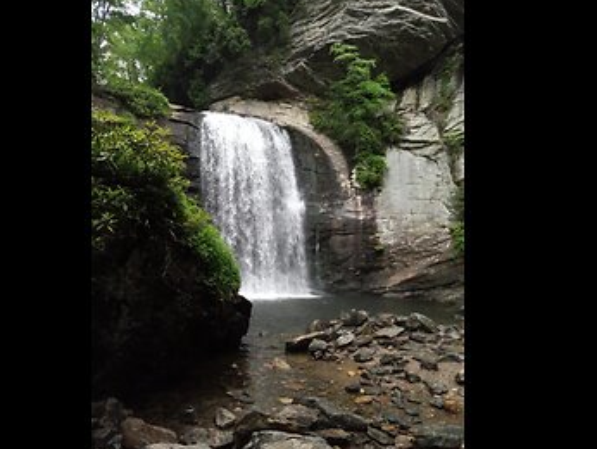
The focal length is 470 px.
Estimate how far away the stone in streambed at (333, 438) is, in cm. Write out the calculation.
Edge pixels: (314, 433), (351, 436)
True size ≈ 30.6 cm
Size in pixels = √((351 − 314)² + (436 − 433)²) = 37 px
Distance = focal length × true size ÷ size in pixels = 470 × 30.6 ÷ 37 = 388.7 cm
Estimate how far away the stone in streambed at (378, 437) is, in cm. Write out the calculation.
Edge pixels: (366, 430), (393, 444)
True size ≈ 25.9 cm
Size in pixels = √((393 − 366)² + (444 − 430)²) = 30 px
Distance = focal length × true size ÷ size in pixels = 470 × 25.9 ÷ 30 = 405.8 cm
